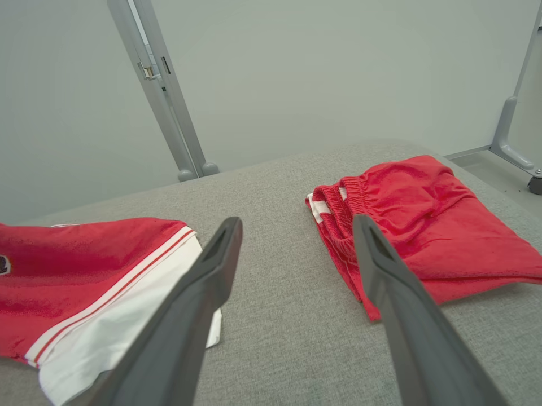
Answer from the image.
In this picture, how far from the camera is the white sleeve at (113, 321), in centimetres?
Approx. 21.6 cm.
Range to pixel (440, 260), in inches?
Approx. 7.9 in.
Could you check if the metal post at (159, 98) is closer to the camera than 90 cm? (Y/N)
Y.
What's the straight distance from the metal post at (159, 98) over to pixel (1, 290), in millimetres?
Approx. 507 mm.
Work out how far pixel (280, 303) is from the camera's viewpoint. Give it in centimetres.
Approx. 22.8 cm.
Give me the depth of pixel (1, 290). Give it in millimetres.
Approx. 239 mm.
